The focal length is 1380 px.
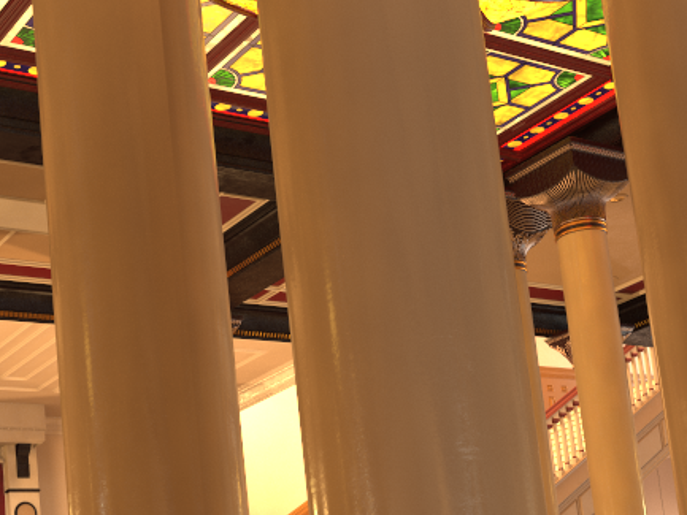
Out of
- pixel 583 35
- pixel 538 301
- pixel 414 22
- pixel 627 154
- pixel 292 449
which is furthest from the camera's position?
pixel 292 449

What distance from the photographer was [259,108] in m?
9.13

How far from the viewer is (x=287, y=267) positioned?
2096 millimetres

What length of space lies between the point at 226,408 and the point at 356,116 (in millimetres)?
841

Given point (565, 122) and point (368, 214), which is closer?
point (368, 214)

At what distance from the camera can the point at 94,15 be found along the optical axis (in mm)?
2857

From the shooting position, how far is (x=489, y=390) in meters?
1.93

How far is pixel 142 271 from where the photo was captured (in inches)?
105

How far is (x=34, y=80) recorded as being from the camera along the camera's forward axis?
28.0 feet

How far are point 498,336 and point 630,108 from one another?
887mm

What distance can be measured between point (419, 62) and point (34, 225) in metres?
8.99

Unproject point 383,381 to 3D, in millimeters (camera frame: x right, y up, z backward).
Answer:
(58, -172, -1912)

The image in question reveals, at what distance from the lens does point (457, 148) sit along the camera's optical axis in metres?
2.05

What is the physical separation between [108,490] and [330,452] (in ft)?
2.49

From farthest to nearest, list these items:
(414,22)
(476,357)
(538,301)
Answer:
(538,301), (414,22), (476,357)

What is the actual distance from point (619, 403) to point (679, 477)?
22.4ft

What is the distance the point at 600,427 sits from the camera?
9157 mm

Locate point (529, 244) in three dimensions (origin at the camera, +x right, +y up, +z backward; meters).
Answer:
(1.39, 0.09, -10.39)

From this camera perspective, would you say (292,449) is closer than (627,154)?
No

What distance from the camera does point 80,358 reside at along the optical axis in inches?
105

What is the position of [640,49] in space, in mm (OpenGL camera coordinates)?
(558, 387, -2687)

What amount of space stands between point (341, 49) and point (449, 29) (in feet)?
0.55
